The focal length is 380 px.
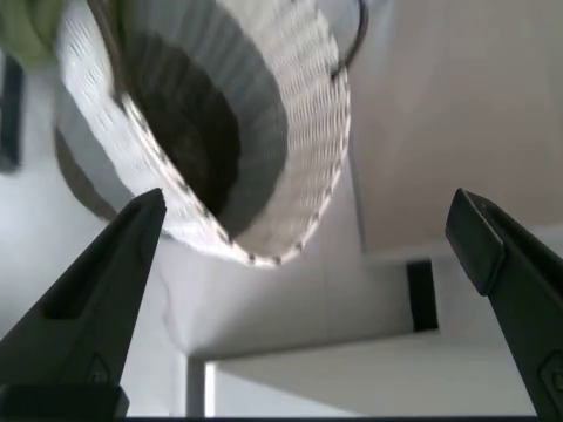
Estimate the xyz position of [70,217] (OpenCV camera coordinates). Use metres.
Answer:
(-0.402, 0.012, 0.717)

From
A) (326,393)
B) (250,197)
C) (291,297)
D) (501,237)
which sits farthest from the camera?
(291,297)

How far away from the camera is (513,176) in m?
0.903

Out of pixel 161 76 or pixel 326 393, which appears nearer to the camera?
pixel 326 393

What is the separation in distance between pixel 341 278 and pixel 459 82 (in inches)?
24.59

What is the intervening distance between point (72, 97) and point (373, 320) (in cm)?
101.3

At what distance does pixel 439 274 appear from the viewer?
1205mm

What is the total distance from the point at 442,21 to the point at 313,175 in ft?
2.627

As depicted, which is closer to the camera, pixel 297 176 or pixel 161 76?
pixel 297 176

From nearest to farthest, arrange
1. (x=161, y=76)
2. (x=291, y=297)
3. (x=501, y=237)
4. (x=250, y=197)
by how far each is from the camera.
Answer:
1. (x=501, y=237)
2. (x=250, y=197)
3. (x=161, y=76)
4. (x=291, y=297)

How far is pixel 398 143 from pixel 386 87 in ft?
0.606

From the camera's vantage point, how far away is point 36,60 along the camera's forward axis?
41.2cm

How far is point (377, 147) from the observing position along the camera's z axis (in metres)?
1.160

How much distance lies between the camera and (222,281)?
88.5 cm

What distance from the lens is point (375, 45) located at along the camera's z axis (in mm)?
1192

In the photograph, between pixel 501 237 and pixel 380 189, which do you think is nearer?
pixel 501 237

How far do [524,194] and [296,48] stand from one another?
0.661 metres

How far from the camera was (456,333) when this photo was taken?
1.148m

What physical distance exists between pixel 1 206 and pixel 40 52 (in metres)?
0.383

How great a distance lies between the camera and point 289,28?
56.7 cm

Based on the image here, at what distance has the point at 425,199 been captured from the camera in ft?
3.434

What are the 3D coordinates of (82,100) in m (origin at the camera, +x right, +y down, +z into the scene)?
(-0.230, -0.128, 0.435)

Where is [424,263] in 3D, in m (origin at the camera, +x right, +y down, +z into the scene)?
(0.467, 0.172, 1.249)
